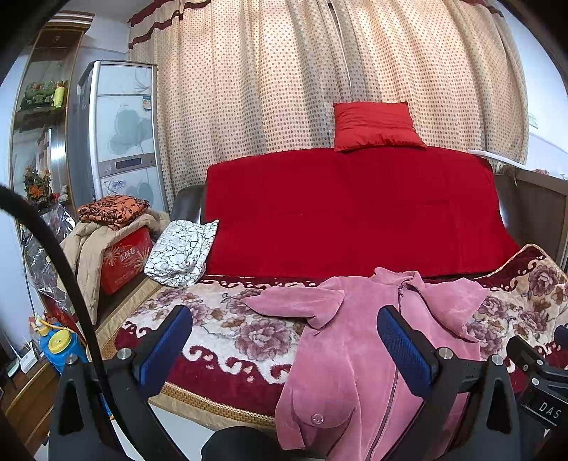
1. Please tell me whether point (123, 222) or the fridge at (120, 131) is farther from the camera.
the fridge at (120, 131)
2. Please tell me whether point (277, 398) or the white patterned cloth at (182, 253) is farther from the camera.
the white patterned cloth at (182, 253)
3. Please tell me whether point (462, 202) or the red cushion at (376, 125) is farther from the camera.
the red cushion at (376, 125)
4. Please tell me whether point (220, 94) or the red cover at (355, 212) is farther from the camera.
point (220, 94)
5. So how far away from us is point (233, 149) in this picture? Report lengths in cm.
approx. 111.1 cm
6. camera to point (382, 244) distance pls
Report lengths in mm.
approx. 700 mm
